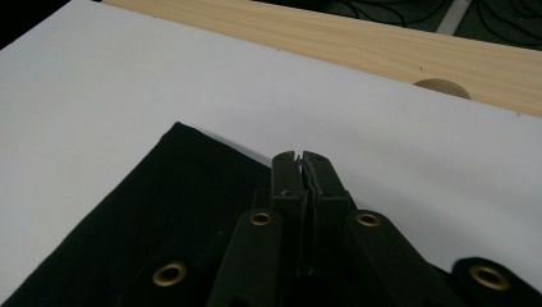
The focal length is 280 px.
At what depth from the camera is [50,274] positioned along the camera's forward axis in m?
0.192

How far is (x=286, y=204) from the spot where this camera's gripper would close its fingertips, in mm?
34

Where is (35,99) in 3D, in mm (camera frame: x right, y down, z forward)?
(-276, -64, 323)

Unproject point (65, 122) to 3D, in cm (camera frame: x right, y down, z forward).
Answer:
(-21.2, -3.2, 28.6)

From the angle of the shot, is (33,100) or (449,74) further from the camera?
(33,100)

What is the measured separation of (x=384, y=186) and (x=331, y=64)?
0.409 ft

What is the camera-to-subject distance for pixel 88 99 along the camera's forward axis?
0.982 feet

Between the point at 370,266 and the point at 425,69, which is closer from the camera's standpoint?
the point at 370,266

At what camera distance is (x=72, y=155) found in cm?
25.6

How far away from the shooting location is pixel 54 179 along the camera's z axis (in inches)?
9.60

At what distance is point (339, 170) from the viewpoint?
0.628ft

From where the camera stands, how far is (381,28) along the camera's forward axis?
11.56 inches

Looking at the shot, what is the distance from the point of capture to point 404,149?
0.622 ft

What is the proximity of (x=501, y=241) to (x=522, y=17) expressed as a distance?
1.459m

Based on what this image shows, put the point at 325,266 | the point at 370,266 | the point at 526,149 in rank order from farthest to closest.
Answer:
the point at 526,149 → the point at 325,266 → the point at 370,266

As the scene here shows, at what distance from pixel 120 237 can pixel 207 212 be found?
0.066 meters

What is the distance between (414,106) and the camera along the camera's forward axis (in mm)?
206

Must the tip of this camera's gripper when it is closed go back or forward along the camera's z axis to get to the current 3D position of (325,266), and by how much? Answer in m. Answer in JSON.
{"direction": "back", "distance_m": 0.031}

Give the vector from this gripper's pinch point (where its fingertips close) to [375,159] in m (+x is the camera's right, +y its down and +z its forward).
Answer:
(0.063, -0.003, 0.078)

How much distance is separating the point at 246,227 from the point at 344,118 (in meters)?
0.165

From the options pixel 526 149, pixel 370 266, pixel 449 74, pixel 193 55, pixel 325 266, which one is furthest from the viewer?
pixel 193 55

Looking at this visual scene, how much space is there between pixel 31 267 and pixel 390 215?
25.2 centimetres

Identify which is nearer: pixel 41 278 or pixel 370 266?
pixel 370 266

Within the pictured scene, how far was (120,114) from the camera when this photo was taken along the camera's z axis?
0.273 meters

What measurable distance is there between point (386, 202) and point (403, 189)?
14 millimetres

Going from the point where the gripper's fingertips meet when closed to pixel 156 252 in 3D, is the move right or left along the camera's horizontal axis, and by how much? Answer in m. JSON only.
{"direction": "left", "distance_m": 0.084}

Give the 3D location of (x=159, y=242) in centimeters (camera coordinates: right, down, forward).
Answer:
(-7.5, 6.0, 18.7)
